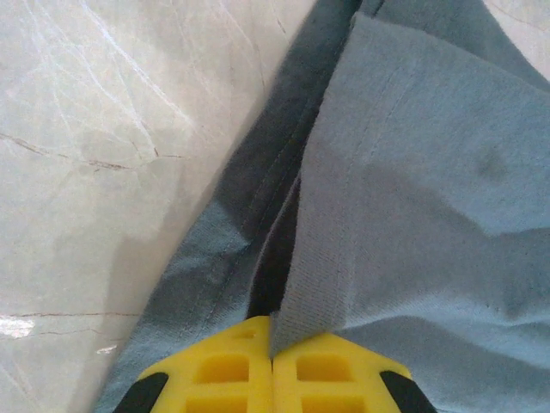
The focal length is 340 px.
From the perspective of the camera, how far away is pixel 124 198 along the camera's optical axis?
0.11m

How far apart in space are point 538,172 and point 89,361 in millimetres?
200

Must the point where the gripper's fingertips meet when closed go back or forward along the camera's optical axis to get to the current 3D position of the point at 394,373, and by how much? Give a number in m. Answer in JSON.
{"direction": "back", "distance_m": 0.031}

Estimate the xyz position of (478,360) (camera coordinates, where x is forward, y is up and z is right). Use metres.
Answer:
(0.163, -0.074, 0.102)

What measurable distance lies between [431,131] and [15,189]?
0.475 ft

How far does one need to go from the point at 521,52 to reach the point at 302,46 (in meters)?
0.12

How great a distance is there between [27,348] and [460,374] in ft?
0.58

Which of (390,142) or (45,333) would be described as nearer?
(45,333)

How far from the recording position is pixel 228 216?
0.382 ft

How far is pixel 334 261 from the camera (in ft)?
0.29

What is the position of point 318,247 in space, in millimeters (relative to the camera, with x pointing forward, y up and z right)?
(90, -11, 13)

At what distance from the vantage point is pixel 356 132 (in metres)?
0.12

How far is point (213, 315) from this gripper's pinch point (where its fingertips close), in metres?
0.03

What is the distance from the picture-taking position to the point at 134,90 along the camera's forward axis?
0.344 feet

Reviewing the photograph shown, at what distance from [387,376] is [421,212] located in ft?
0.30

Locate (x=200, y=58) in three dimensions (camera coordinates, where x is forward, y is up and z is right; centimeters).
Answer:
(11.0, 4.9, -2.3)

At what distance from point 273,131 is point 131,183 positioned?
0.169 ft

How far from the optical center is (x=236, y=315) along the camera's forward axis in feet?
0.38

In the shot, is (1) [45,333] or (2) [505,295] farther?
(2) [505,295]

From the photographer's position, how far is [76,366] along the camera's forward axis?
109 millimetres

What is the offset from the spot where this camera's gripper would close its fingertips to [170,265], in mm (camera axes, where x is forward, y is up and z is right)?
(21, 16, -34)

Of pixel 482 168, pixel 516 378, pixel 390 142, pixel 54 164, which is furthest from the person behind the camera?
pixel 516 378

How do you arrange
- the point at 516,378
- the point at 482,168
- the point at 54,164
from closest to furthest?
the point at 54,164, the point at 482,168, the point at 516,378

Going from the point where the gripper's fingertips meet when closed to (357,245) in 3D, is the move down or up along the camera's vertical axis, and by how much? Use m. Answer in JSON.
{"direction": "up", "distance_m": 0.021}

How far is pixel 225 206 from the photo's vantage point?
0.382ft

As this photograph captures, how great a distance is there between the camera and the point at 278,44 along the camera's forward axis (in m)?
0.12

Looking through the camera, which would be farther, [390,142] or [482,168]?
[482,168]
